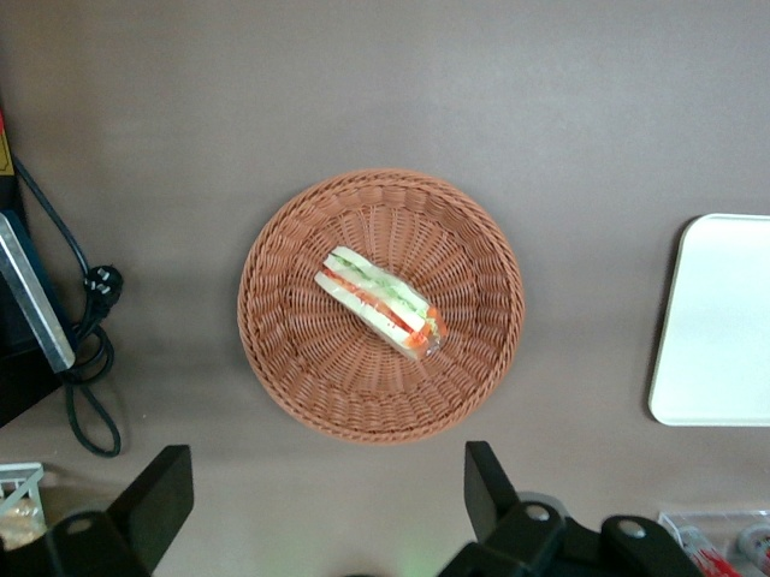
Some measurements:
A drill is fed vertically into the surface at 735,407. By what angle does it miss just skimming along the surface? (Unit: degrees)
89
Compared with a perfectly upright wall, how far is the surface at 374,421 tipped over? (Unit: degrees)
35
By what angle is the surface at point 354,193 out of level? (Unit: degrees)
60
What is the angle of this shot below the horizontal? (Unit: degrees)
76
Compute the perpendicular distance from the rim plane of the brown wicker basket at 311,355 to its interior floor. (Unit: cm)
4.2
